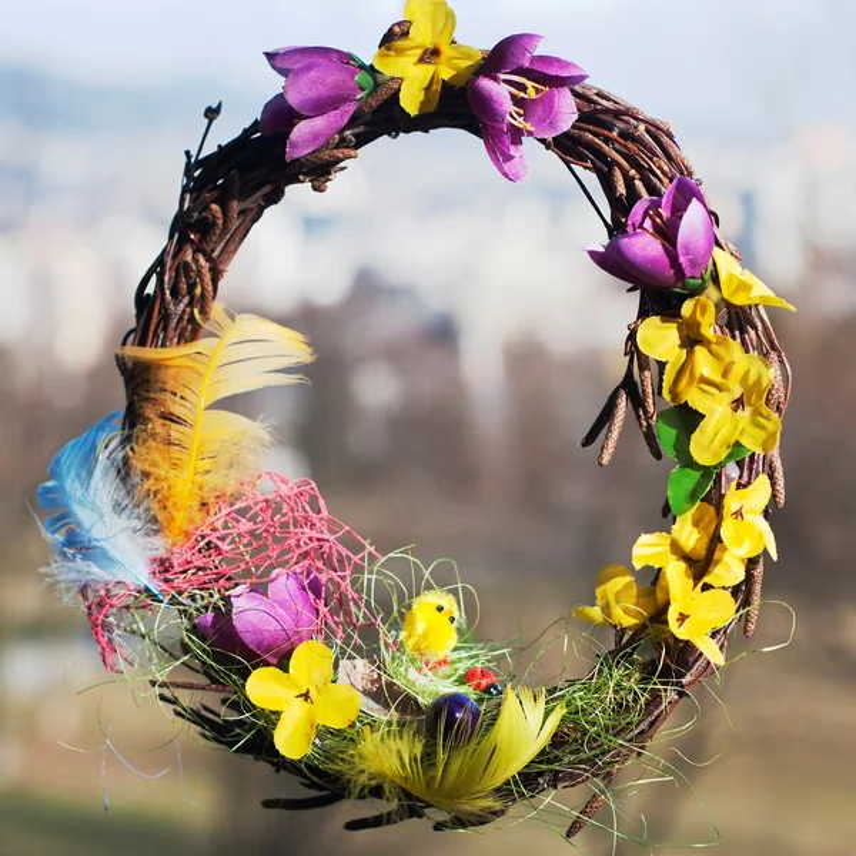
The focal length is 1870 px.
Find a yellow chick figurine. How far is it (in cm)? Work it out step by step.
Pixel: (431, 628)
Edge pixels: (428, 666), (435, 591)
Size in the image = sqrt((435 - 428)^2 + (666 - 591)^2) = 75 px
Physical size ≈ 2.9 cm
Distance from the camera = focal length * physical size / size in the image = 1870 * 2.9 / 75 = 72.3 cm
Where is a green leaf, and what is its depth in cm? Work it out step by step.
Pixel: (676, 431)
Edge pixels: (676, 407), (678, 462)
Size in the image = sqrt((678 - 676)^2 + (462 - 407)^2) = 55 px
Physical size ≈ 2.0 cm
Distance from the camera = focal length * physical size / size in the image = 1870 * 2.0 / 55 = 68.0 cm
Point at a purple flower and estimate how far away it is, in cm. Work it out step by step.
Pixel: (521, 100)
Edge pixels: (502, 174), (539, 36)
Size in the image = sqrt((539 - 502)^2 + (174 - 36)^2) = 143 px
Physical size ≈ 5.1 cm
Distance from the camera = focal length * physical size / size in the image = 1870 * 5.1 / 143 = 66.7 cm
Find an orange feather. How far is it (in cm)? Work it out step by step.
Pixel: (190, 423)
Edge pixels: (156, 514), (253, 317)
Size in the image = sqrt((253 - 156)^2 + (514 - 317)^2) = 220 px
Physical size ≈ 8.1 cm
Distance from the camera = focal length * physical size / size in the image = 1870 * 8.1 / 220 = 68.8 cm
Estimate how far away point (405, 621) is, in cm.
72.3
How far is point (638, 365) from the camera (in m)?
0.659
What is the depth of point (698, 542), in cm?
66.8
